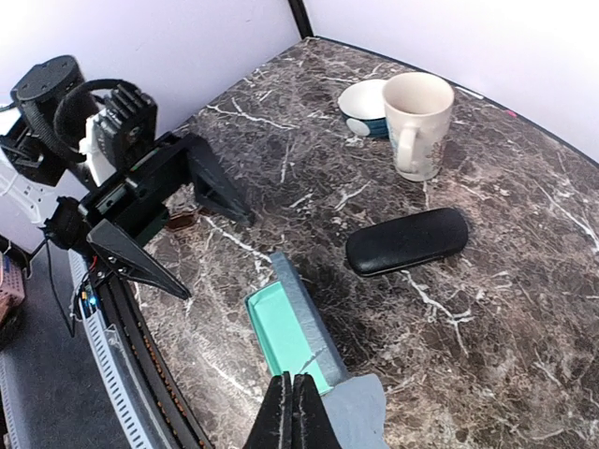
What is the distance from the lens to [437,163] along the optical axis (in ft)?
1.37

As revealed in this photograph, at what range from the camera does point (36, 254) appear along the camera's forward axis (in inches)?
26.38

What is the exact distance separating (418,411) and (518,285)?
0.644 feet

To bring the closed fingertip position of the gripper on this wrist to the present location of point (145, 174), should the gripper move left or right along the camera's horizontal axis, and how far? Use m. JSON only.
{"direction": "left", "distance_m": 0.108}

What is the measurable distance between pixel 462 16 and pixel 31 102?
615 millimetres

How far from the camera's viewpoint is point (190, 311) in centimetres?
45.3

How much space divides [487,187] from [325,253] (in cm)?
26.0

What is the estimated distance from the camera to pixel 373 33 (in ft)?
2.06

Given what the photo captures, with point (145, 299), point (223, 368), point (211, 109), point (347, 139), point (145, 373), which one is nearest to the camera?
point (223, 368)

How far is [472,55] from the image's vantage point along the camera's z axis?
46.6 cm

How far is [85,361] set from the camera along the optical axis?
454 millimetres

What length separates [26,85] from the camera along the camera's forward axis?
0.18m

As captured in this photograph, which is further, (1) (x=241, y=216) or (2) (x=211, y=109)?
(2) (x=211, y=109)

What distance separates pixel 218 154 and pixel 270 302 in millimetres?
335

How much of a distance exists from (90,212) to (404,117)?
336 mm

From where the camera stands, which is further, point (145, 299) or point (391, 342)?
point (145, 299)

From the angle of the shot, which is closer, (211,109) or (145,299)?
(145,299)

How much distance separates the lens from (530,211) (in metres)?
0.37

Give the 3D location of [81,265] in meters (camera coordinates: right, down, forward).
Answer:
(-0.445, 0.085, 0.582)

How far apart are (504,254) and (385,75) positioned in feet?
1.45

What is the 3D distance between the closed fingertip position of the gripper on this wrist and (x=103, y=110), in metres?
0.17

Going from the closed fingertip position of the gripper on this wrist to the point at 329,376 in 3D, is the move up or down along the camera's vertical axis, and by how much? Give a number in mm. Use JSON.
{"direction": "down", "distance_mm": 90}

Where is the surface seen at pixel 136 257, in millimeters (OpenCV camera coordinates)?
(-103, 22, 197)

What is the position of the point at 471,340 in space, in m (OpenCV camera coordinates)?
(0.211, 0.135, 0.319)

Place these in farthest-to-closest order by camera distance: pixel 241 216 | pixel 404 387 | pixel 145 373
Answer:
pixel 145 373, pixel 404 387, pixel 241 216

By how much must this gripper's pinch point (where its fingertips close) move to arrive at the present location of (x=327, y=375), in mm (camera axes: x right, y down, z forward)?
(34, 89, 185)

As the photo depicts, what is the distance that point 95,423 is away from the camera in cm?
38.6
